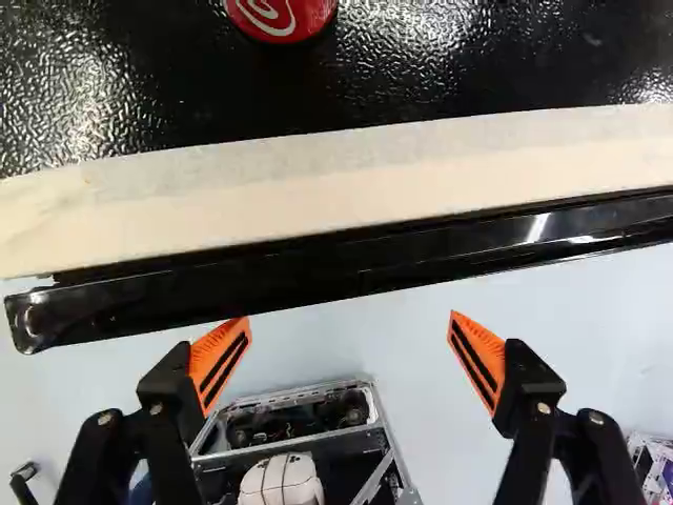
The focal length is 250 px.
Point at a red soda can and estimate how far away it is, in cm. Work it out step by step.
Pixel: (279, 16)
Edge pixels: (232, 22), (329, 22)
Size in the image = 329 - 232 = 97 px
Real size ≈ 4.6 cm
Depth = focal length × real size / size in the image = 250 × 4.6 / 97 = 11.9 cm
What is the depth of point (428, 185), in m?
0.134
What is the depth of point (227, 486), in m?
0.596
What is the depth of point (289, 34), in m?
0.119
